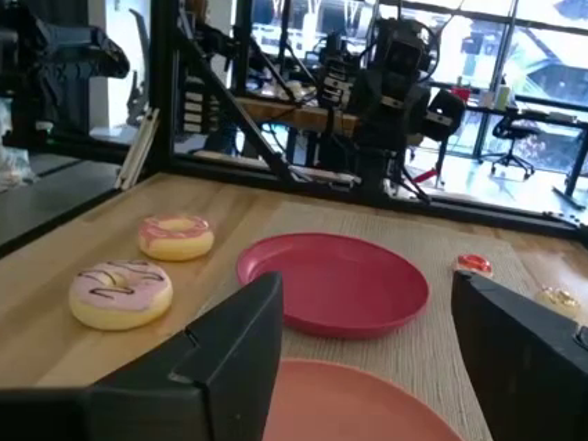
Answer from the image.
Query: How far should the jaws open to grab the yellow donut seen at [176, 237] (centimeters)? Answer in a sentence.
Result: The yellow donut seen at [176, 237] is approximately 7.8 centimeters in width.
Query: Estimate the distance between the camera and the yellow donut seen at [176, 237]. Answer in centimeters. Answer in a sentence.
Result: The yellow donut seen at [176, 237] has a depth from the camera of 48.3 centimeters.
